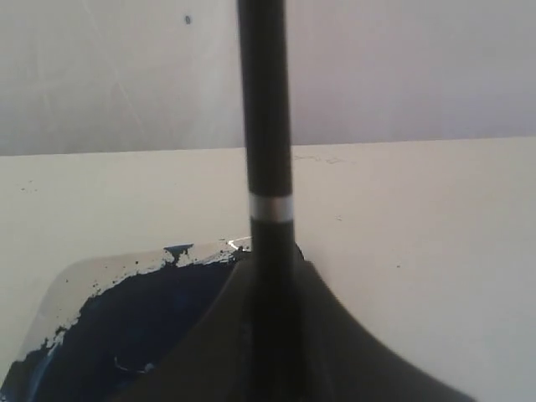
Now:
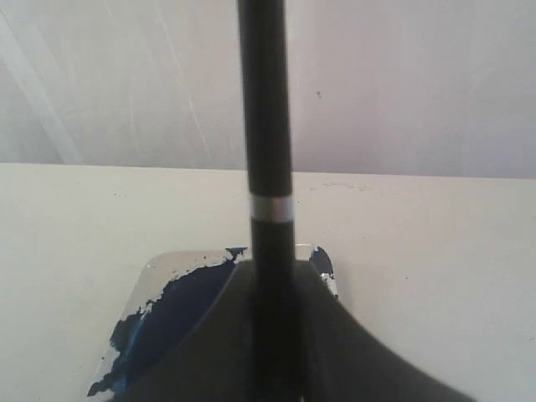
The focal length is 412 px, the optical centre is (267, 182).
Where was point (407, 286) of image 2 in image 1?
[401, 278]
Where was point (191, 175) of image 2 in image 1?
[121, 160]
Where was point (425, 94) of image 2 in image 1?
[400, 41]
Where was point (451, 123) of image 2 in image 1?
[430, 77]
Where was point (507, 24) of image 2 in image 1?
out of view
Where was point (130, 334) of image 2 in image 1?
[32, 378]
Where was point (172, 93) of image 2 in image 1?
[88, 58]
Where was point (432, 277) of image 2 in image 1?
[430, 263]
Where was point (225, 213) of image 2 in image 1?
[164, 202]
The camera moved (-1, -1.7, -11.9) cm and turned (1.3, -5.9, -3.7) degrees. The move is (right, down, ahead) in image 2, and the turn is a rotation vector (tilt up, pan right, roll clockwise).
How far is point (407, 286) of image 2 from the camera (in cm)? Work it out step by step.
In image 1: (401, 278)
Lens distortion: small
Without the rotation = (401, 278) rotated by (-1.3, 5.9, 3.7) degrees = (443, 302)
Disparity in x = 443 - 407 = 36 px
Pixels from centre = 443 - 267 = 176 px
Depth = (focal length × move right - pixels from centre × move ahead) / disparity = (412 × (-1) - 176 × (-11.9)) / 36 = (-412 - (-2094.4)) / 36 = 1682.4 / 36 = 46.7 cm
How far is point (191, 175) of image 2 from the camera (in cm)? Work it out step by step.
In image 1: (121, 160)
Lens distortion: small
Without the rotation = (121, 160) rotated by (-1.3, 5.9, 3.7) degrees = (169, 162)
Disparity in x = 169 - 191 = -22 px
Pixels from centre = 169 - 267 = -98 px
Depth = (focal length × move right - pixels from centre × move ahead) / disparity = (412 × (-1) - (-98) × (-11.9)) / (-22) = (-412 - 1166.2) / (-22) = -1578.2 / (-22) = 71.7 cm
